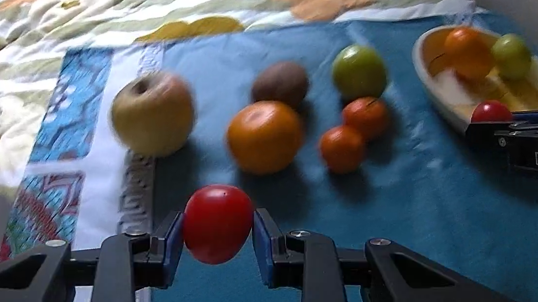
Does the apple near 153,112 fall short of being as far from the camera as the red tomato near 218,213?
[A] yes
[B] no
B
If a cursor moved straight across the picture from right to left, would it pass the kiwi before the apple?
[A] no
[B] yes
B
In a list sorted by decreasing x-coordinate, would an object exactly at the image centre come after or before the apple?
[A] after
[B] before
B
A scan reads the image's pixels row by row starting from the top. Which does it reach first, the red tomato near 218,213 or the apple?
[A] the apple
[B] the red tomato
A
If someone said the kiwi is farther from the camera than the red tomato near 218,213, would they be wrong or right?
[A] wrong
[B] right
B
